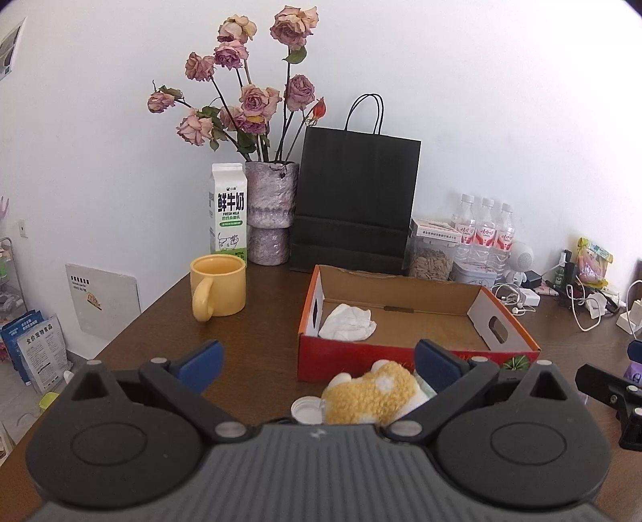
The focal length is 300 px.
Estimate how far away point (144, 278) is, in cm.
88.4
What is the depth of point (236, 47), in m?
0.412
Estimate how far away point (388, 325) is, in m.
0.499
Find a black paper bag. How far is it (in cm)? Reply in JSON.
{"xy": [355, 192], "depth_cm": 63.2}
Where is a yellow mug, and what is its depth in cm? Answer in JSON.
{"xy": [217, 276], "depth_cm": 44.5}
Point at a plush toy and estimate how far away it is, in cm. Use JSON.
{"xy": [389, 392], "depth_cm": 26.5}
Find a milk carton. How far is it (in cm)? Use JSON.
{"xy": [228, 182], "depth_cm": 58.9}
